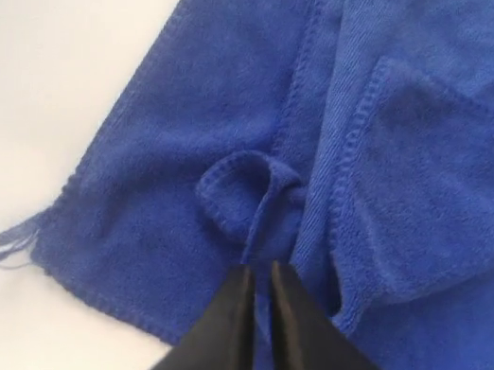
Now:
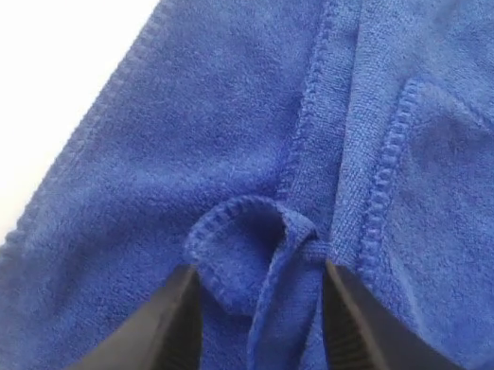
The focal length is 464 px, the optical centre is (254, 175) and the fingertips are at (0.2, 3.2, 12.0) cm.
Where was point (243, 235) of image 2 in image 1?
[241, 182]
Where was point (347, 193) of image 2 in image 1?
[324, 149]
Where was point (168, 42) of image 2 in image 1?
[187, 30]
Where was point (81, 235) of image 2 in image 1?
[121, 179]
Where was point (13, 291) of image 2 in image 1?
[73, 218]
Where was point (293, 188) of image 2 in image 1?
[284, 147]
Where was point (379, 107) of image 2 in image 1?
[354, 80]
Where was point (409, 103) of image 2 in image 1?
[379, 76]
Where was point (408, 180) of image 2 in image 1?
[375, 139]
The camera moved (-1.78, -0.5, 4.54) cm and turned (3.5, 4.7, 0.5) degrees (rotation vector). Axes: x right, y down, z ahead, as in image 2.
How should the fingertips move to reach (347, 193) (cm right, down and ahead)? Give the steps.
In image 1: (324, 149)
Lens distortion: small
Without the rotation = (324, 149) rotated by (-3.5, -4.7, -0.5) degrees = (285, 177)
Disparity in x = 285 - 347 = -62 px
Pixels from centre = 285 - 254 = 31 px
Depth = (focal length * move right - pixels from centre * move ahead) / disparity = (464 * (-1.78) - 31 * 4.54) / (-62) = (-825.92 - 140.74) / (-62) = -966.66 / (-62) = 15.6 cm
Right of the camera = (x - centre x) * depth / focal length = (347 - 254) * 15.6 / 464 = 3.1 cm
Down from the camera = (y - centre y) * depth / focal length = (193 - 175) * 15.6 / 464 = 0.6 cm
From the fingertips = (right, down, depth) - fingertips = (3.1, 0.6, 15.6) - (0.2, 3.2, 12.0) = (2.9, -2.6, 3.6) cm
Between the fingers? no
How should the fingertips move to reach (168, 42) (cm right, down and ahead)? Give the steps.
In image 1: (187, 30)
Lens distortion: small
Without the rotation = (187, 30) rotated by (-3.5, -4.7, -0.5) degrees = (148, 59)
Disparity in x = 148 - 168 = -20 px
Pixels from centre = 148 - 254 = -106 px
Depth = (focal length * move right - pixels from centre * move ahead) / disparity = (464 * (-1.78) - (-106) * 4.54) / (-20) = (-825.92 - (-481.24)) / (-20) = -344.68 / (-20) = 17.2 cm
Right of the camera = (x - centre x) * depth / focal length = (168 - 254) * 17.2 / 464 = -3.2 cm
Down from the camera = (y - centre y) * depth / focal length = (42 - 175) * 17.2 / 464 = -4.9 cm
From the fingertips = (right, down, depth) - fingertips = (-3.2, -4.9, 17.2) - (0.2, 3.2, 12.0) = (-3.4, -8.1, 5.2) cm
Between the fingers? no
